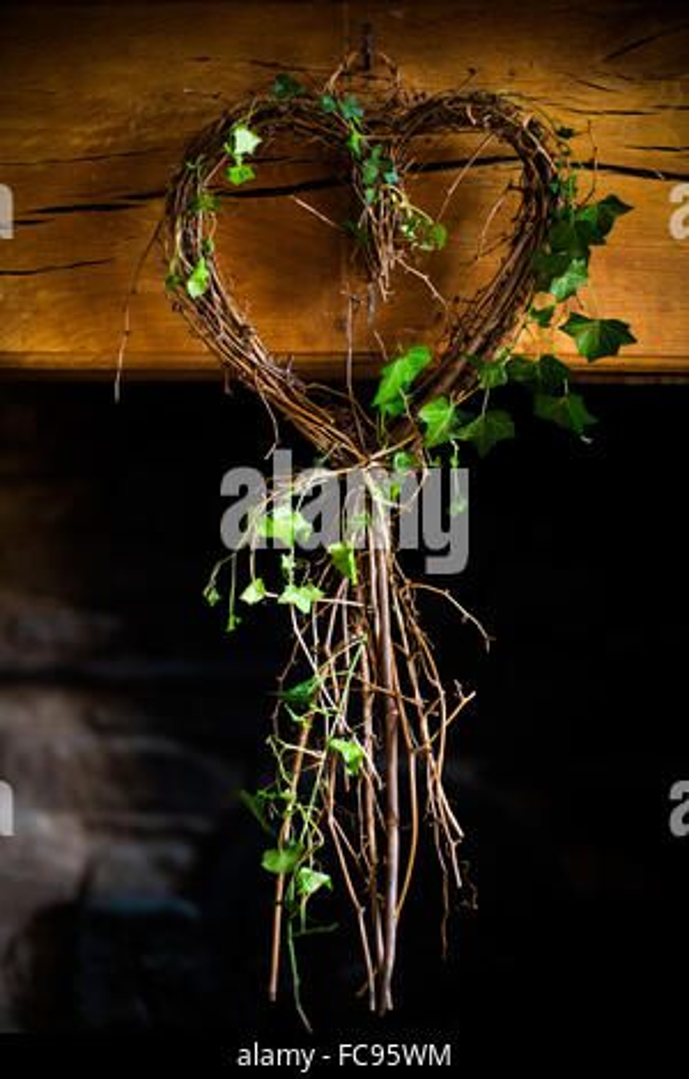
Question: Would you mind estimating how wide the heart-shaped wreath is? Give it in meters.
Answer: Roughly 0.264 m

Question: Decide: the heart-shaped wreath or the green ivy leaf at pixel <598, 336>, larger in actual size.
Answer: The heart-shaped wreath

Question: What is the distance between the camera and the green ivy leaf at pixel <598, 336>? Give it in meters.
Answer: Roughly 0.648 m

